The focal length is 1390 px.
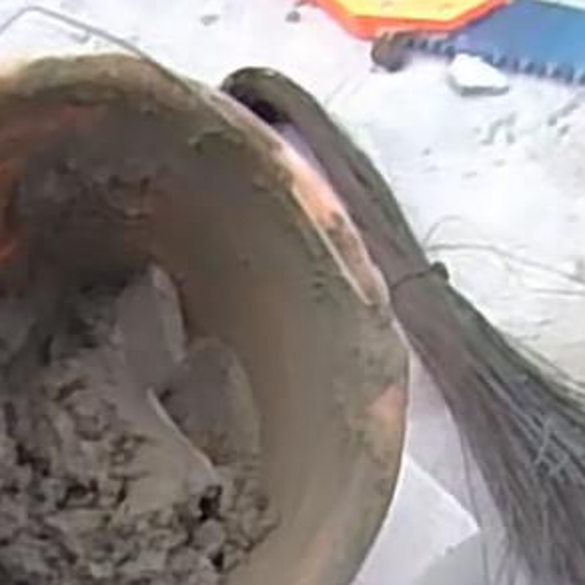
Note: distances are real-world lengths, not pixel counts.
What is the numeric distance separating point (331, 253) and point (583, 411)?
0.223 meters

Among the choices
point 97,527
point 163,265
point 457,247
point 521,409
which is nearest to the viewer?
point 97,527

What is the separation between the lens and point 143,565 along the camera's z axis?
0.591 m

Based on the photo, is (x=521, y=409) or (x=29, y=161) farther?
(x=521, y=409)

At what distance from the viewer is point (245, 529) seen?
2.073 feet

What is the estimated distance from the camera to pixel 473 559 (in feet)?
2.390

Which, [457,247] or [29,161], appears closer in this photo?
[29,161]

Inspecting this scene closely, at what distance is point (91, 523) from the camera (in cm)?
60.0

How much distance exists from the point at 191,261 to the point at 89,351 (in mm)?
66

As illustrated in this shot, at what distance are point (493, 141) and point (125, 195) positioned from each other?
0.394 m

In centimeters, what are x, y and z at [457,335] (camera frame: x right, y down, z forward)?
(9.8, 2.5, 82.3)

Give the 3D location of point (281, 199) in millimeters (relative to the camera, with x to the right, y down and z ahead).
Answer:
(-5, -41, 634)

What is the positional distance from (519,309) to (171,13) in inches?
15.73

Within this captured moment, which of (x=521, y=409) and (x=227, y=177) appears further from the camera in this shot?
(x=521, y=409)

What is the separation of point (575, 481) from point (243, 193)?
0.243 metres

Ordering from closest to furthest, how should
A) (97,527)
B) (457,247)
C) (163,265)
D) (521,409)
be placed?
(97,527) < (163,265) < (521,409) < (457,247)

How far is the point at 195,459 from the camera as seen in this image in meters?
0.642

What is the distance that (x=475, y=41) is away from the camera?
3.458 ft

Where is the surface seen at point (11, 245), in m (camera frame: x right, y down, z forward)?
(-0.135, -0.022, 0.695)

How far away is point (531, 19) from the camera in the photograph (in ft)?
3.474

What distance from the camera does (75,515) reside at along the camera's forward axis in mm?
604

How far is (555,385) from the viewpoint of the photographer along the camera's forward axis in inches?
31.24

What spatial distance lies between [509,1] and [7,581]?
655 mm
